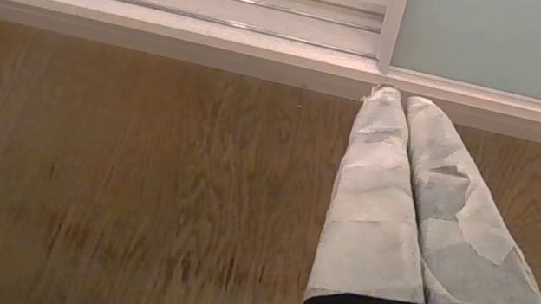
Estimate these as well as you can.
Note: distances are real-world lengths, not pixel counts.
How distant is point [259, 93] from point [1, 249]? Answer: 35.5 cm
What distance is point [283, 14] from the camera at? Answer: 71.2 cm
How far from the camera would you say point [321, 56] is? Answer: 69.0 cm
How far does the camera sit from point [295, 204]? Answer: 69.4 cm
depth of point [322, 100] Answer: 74.2 cm
